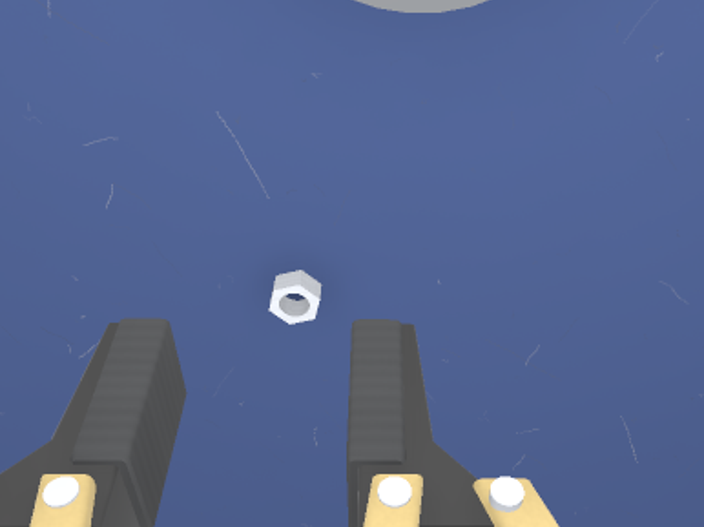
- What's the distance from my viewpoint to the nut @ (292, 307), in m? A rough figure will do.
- about 0.22 m
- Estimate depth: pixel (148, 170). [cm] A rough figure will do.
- about 20 cm
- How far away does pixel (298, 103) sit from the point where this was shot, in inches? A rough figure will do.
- about 7 in
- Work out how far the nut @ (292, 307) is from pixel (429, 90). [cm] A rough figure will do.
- about 7 cm
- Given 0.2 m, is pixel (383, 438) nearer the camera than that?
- yes
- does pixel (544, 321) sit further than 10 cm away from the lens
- yes
